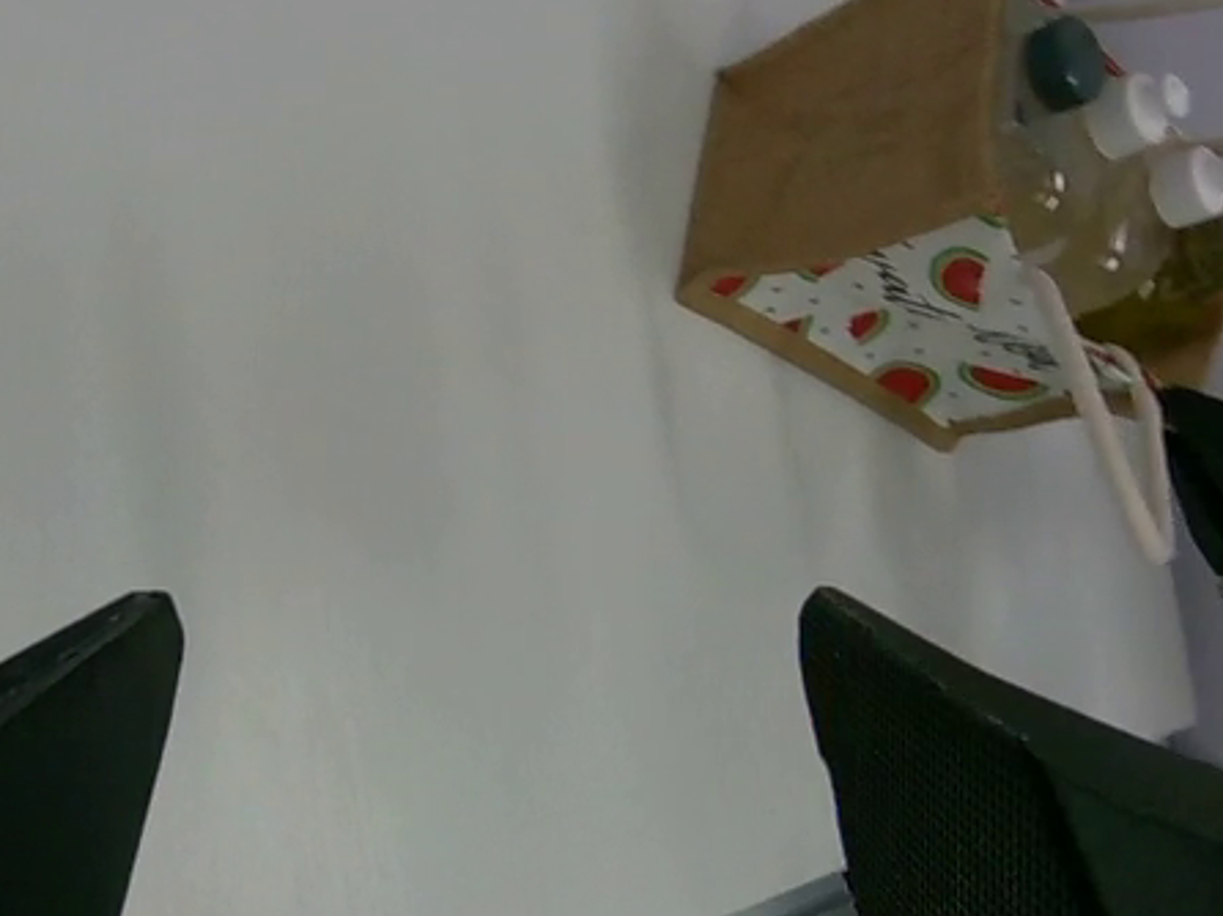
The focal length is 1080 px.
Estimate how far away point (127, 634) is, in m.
0.129
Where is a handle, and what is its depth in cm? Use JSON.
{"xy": [1150, 530], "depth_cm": 38.5}
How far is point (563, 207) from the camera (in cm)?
49.2
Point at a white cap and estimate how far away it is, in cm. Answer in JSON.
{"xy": [1191, 176], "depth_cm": 45.6}
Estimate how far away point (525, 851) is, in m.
0.440
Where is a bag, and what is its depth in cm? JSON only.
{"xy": [845, 245], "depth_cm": 44.9}
